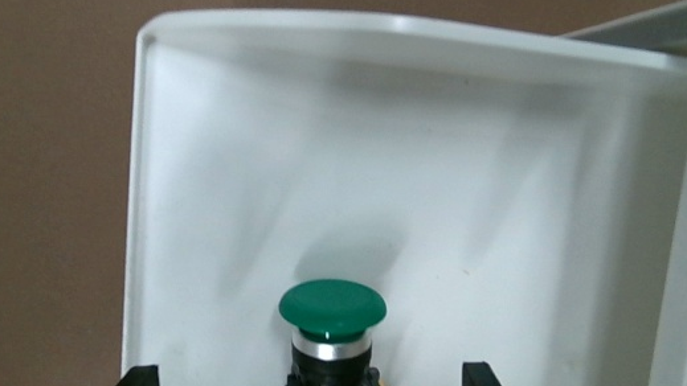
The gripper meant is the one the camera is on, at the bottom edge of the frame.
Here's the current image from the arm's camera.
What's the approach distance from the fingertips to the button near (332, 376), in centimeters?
0.9cm.
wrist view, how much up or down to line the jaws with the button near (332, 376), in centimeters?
Down 0.6cm.
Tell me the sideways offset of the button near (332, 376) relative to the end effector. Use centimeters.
Right 0.7cm.
